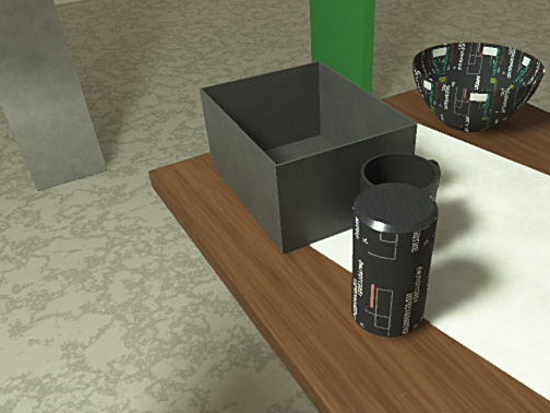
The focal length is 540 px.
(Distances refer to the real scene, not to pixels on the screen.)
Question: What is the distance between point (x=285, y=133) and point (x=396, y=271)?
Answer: 371 mm

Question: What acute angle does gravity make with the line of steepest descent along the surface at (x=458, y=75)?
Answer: 33 degrees

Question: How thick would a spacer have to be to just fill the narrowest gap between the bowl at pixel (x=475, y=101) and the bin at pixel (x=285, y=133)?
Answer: 121 mm

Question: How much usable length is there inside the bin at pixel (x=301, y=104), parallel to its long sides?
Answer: 203 mm

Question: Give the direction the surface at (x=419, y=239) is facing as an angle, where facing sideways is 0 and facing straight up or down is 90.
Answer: 0 degrees

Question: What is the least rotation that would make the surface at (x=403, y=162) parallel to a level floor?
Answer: 90 degrees

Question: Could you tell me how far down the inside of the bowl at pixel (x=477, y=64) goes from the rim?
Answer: 74 mm

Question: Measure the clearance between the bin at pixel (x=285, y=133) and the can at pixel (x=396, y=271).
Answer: 90 mm

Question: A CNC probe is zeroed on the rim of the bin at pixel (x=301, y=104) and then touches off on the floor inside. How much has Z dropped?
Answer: 104 mm

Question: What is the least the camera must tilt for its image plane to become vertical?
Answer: 35 degrees

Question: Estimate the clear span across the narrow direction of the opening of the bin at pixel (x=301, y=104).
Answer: 158 mm

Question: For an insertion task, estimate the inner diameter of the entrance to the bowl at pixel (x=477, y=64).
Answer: 173 mm

